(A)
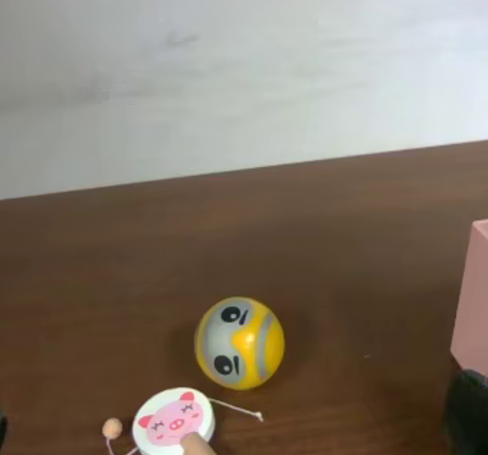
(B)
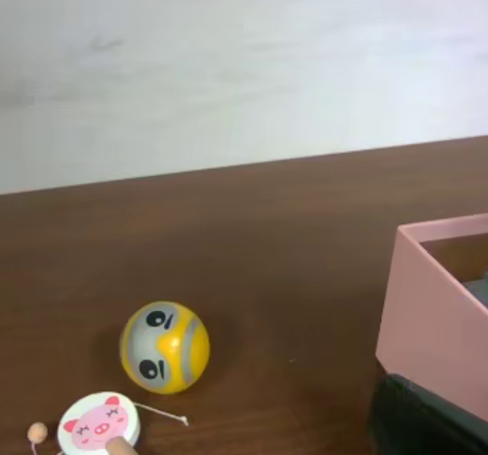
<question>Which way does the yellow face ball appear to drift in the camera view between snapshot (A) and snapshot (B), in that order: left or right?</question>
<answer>left</answer>
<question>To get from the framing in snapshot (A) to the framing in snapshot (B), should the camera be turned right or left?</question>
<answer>right</answer>
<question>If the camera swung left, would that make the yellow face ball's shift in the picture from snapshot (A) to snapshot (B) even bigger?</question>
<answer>no</answer>
